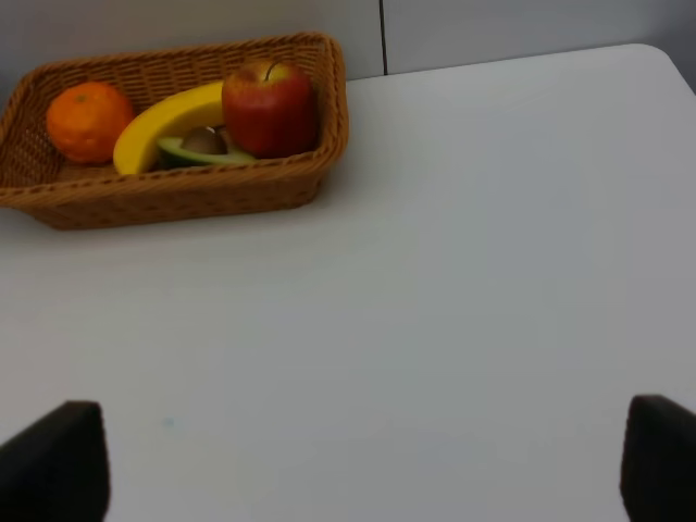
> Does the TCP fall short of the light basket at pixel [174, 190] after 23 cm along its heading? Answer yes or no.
Yes.
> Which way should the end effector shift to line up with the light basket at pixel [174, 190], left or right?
left
